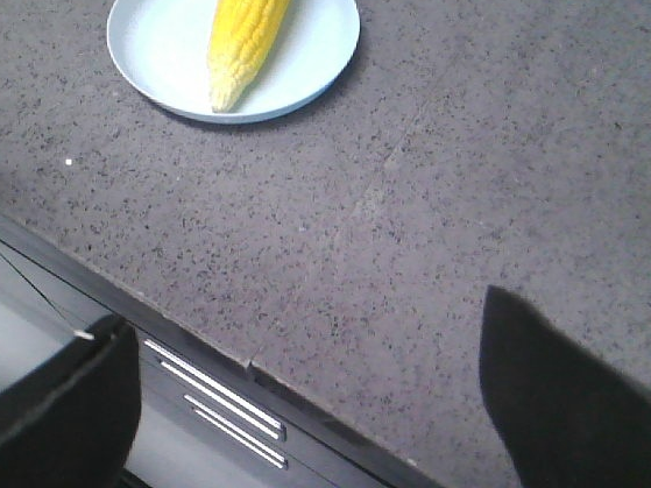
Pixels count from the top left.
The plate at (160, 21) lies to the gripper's left.
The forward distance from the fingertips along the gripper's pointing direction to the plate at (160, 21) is 36.2cm.
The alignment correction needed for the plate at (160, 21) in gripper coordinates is 11.5cm to the left and 4.0cm up.
